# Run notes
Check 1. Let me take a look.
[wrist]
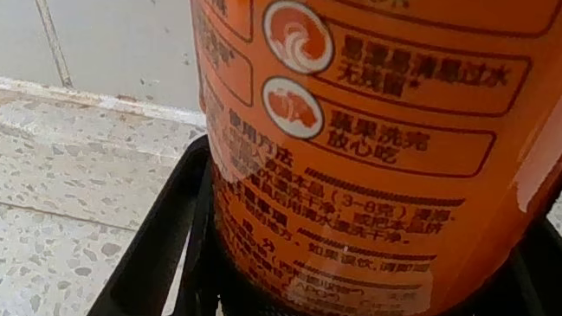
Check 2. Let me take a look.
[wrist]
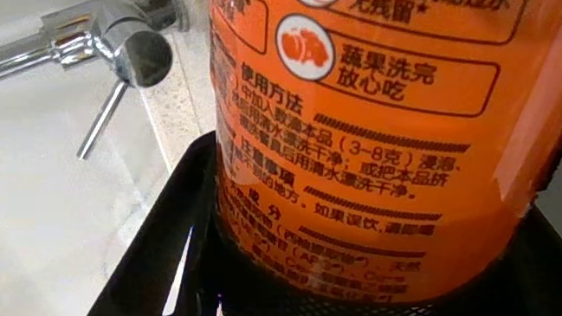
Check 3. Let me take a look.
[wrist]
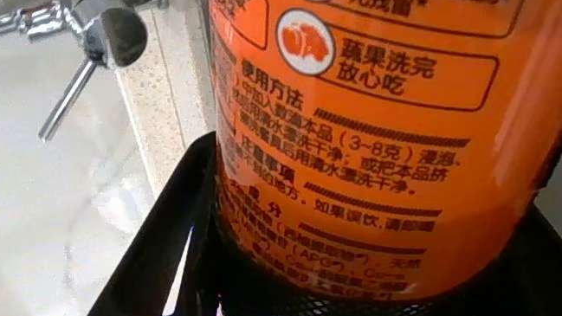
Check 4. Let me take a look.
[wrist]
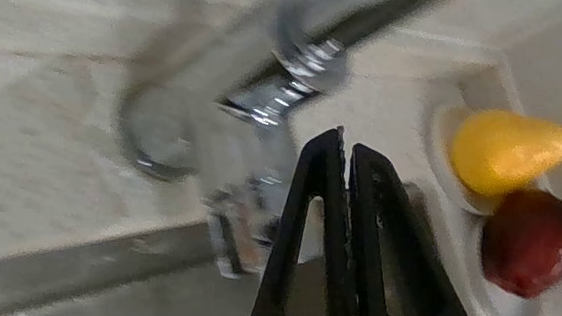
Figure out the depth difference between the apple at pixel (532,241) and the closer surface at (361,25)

~242 mm

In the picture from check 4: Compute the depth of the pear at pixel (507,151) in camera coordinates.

~460 mm

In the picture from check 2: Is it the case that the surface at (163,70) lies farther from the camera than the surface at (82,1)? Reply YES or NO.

NO

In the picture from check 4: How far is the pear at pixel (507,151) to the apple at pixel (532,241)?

~76 mm

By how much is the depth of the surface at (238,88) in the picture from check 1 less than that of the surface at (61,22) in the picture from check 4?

187 mm

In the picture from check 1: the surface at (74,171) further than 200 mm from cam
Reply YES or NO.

NO

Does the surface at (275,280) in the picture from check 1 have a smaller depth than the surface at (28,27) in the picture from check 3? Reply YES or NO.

YES

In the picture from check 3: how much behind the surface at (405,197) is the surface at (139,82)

~484 mm

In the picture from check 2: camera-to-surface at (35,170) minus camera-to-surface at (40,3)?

~83 mm

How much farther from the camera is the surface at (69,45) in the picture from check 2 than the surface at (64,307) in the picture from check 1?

265 mm

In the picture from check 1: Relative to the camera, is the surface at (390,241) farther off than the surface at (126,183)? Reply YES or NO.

NO

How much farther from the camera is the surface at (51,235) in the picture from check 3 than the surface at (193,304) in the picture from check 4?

101 mm

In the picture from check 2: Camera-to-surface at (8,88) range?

~498 mm

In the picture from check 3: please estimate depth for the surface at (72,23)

~393 mm

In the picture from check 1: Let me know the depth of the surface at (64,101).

~166 mm

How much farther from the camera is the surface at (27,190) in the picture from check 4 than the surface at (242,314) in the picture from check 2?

142 mm

